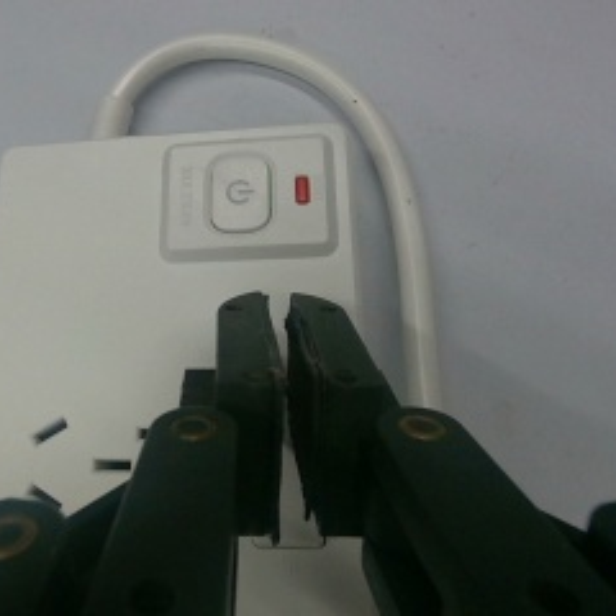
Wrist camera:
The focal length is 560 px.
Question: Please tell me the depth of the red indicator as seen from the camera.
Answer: Approx. 12.2 centimeters.

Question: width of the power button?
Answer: Approx. 1.4 centimeters.

